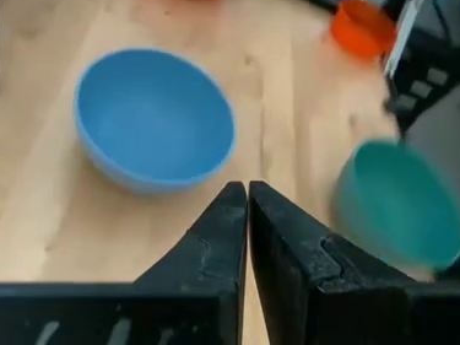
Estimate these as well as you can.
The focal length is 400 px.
Hit the green bowl at (400, 208) sideways toward the nearest side edge of the frame. Which way is that, left or right?
Answer:
Right
To turn away from the green bowl at (400, 208), should the wrist camera pan right or left?
Answer:
Left
